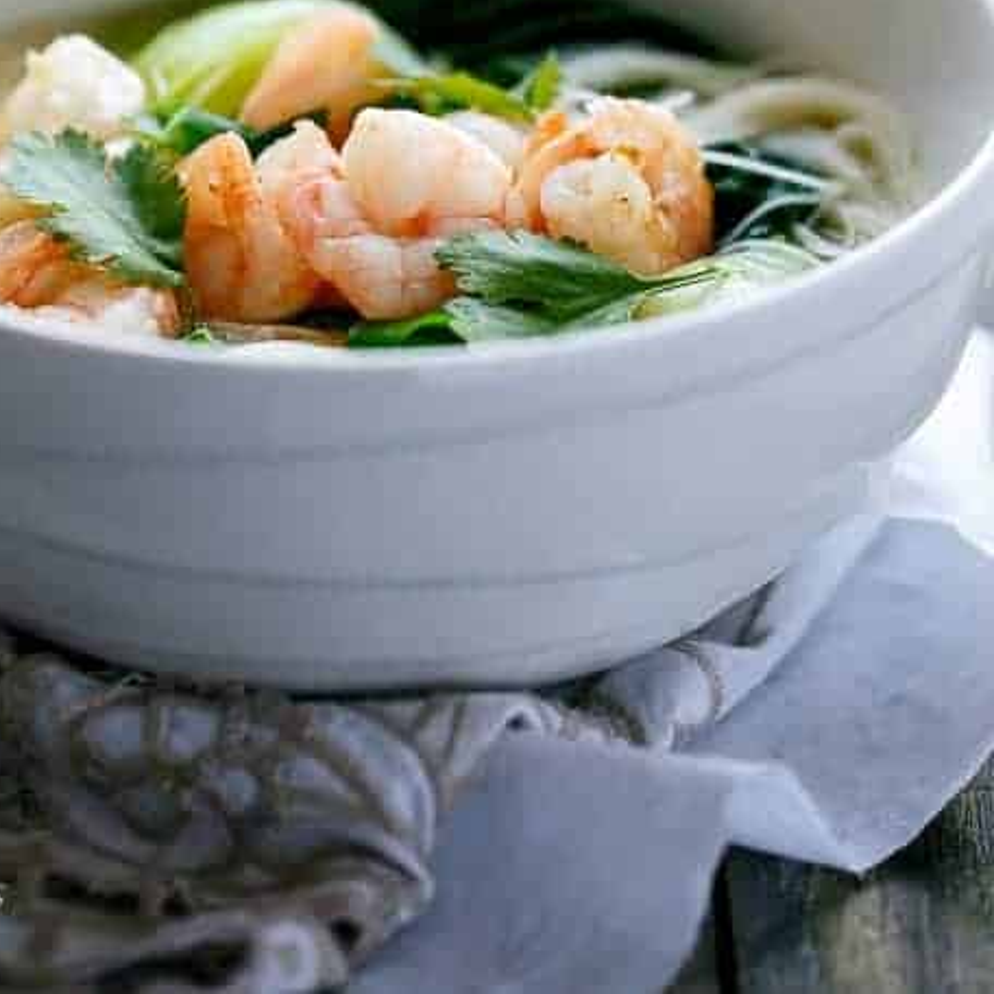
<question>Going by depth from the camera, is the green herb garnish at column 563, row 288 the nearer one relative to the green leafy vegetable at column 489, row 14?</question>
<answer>yes</answer>
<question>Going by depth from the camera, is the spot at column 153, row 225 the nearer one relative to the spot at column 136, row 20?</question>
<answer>yes</answer>
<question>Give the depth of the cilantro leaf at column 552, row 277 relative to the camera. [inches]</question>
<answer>About 21.8 inches.</answer>
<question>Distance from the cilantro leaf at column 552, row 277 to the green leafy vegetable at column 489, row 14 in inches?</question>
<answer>Around 3.7 inches, point to point.</answer>
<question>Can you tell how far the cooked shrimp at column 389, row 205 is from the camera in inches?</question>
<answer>22.2 inches or so.</answer>
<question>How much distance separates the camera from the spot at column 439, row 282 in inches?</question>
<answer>Close to 22.1 inches.</answer>
